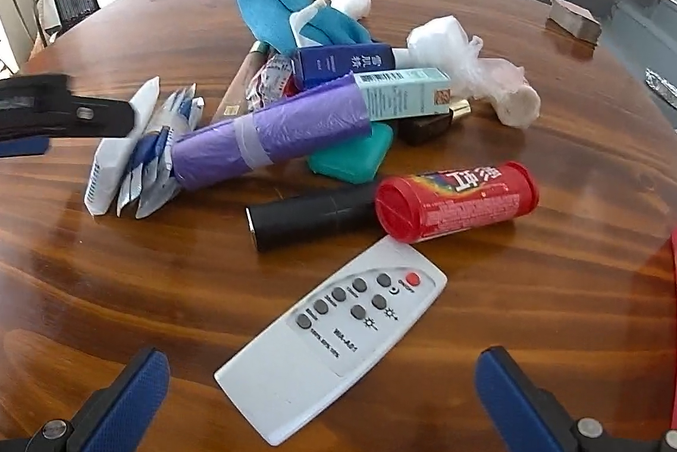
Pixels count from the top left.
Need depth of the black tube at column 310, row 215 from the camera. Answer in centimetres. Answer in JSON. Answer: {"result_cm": 17.2}
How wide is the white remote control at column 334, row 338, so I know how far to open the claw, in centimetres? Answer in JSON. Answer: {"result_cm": 4.3}
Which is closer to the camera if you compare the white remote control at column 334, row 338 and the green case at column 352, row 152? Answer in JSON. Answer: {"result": "white remote control"}
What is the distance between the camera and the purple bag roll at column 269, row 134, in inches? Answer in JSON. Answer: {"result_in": 7.1}
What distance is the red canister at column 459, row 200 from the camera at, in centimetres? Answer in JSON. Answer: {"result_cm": 15.7}
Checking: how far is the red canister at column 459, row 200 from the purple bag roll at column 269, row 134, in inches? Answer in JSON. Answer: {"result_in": 3.9}
